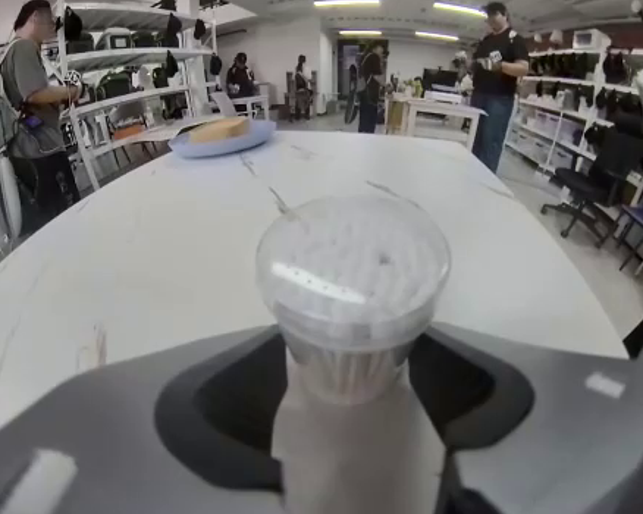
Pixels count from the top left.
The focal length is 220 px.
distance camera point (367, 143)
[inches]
Close to 16.6 inches.
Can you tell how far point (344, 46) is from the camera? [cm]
Roughly 371.5 centimetres from the viewpoint.
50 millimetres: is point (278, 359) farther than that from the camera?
Yes
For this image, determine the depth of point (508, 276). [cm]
Depth: 13.9 centimetres.
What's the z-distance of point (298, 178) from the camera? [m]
Around 0.289 metres.
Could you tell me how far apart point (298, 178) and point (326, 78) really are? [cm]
Around 570.2 centimetres, point to point.
